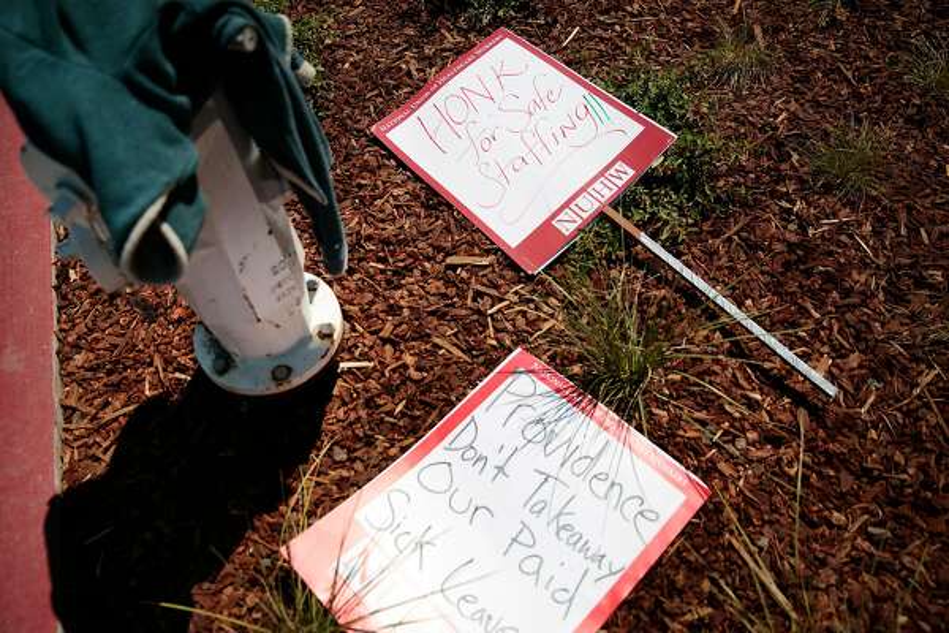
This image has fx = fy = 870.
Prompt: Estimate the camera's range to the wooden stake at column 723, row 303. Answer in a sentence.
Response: The distance between the camera and the wooden stake at column 723, row 303 comes out to 160 centimeters.

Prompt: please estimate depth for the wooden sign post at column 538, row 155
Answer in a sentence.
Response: The camera sees the wooden sign post at column 538, row 155 at a depth of 176 centimeters.

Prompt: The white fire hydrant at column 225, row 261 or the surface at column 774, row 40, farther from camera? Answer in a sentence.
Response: Of the white fire hydrant at column 225, row 261 and the surface at column 774, row 40, the more distant from the viewpoint is the surface at column 774, row 40.

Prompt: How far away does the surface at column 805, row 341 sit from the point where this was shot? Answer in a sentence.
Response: From the lens, the surface at column 805, row 341 is about 158 centimeters away.

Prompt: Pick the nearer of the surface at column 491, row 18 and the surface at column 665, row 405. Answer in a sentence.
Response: Between the surface at column 491, row 18 and the surface at column 665, row 405, the one more in the foreground is the surface at column 665, row 405.

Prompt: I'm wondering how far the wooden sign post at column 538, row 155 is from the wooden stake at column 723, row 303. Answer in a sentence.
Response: Taking depth into account, the wooden stake at column 723, row 303 and the wooden sign post at column 538, row 155 are 48 centimeters apart.

